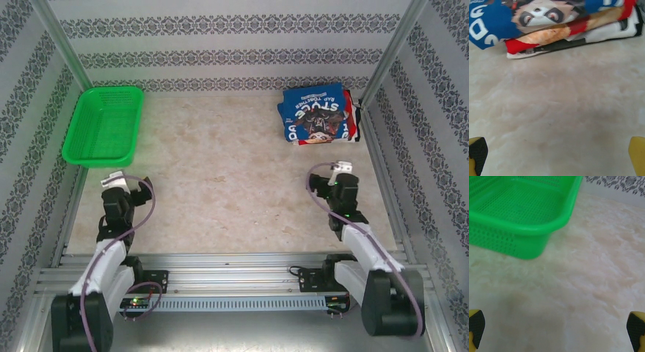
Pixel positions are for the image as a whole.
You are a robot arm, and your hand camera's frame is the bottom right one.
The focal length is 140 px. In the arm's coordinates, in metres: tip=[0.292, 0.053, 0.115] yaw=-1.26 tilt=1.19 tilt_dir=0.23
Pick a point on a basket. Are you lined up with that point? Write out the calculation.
Basket: at (505, 242)
Going straight down, the gripper lands at: (539, 351)
Offset right in the image ≈ -0.065 m
Offset up in the image ≈ 0.130 m
Image right, in the arm's axes = (cos(yaw), sin(yaw)) = (cos(-1.26), sin(-1.26)) = (0.306, -0.952)
Image up, in the arm's axes = (-sin(yaw), cos(yaw)) = (0.952, 0.306)
Move = offset right × image right + offset up × image up = -0.065 × (0.306, -0.952) + 0.130 × (0.952, 0.306) = (0.104, 0.102) m
New position = tip + move = (0.292, 0.053) + (0.104, 0.102) = (0.396, 0.155) m
Length of the move = √(0.104² + 0.102²) = 0.146 m
Lined up (within 0.02 m)? 0.146 ≥ 0.02, so no
